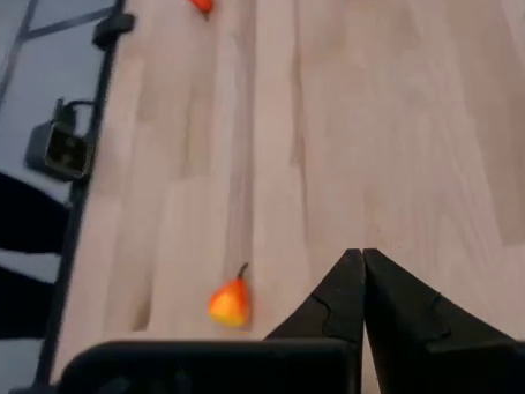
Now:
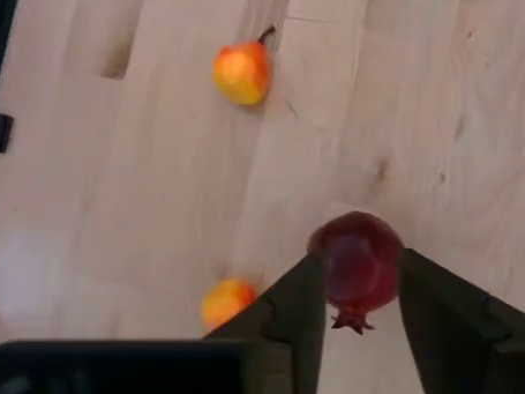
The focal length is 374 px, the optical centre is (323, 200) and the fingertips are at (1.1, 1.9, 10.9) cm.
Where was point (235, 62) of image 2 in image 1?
[224, 301]
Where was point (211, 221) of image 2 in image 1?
out of view
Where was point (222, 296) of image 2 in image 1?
out of view
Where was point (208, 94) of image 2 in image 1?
[210, 327]
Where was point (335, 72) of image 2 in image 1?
[295, 283]
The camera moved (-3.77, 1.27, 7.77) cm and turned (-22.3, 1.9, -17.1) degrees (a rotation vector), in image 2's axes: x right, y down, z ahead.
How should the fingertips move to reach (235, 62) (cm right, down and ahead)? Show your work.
Match in image 1: (224, 301)
Lens distortion: small
Without the rotation = (224, 301) rotated by (22.3, -1.9, 17.1) degrees = (208, 120)
Shift in y = 120 − 62 = 58 px
Pixels from centre = 120 − 200 = -80 px
Depth = (focal length × move down − pixels from centre × move ahead) ÷ shift = (374 × 1.27 − (-80) × 7.77) ÷ 58 = (474.98 − (-621.6)) ÷ 58 = 1096.58 ÷ 58 = 18.9 cm
Right of the camera = (x − centre x) × depth ÷ focal length = (235 − 323) × 18.9 ÷ 374 = -4.4 cm
Down from the camera = (y − centre y) × depth ÷ focal length = (62 − 200) × 18.9 ÷ 374 = -7.0 cm
From the fingertips = (right, down, depth) − fingertips = (-4.4, -7.0, 18.9) − (1.1, 1.9, 10.9) = (-5.5, -8.9, 8.0) cm
Between the fingers? no
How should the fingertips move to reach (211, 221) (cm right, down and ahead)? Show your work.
Match in image 1: out of view, so can't triangulate
Depth by eye ≈ 21.4 cm
Right of the camera = (x − centre x) × depth ÷ focal length = (211 − 323) × 21.4 ÷ 374 = -6.4 cm
Down from the camera = (y − centre y) × depth ÷ focal length = (221 − 200) × 21.4 ÷ 374 = 1.2 cm
From the fingertips = (right, down, depth) − fingertips = (-6.4, 1.2, 21.4) − (1.1, 1.9, 10.9) = (-7.5, -0.7, 10.5) cm
Between the fingers? no
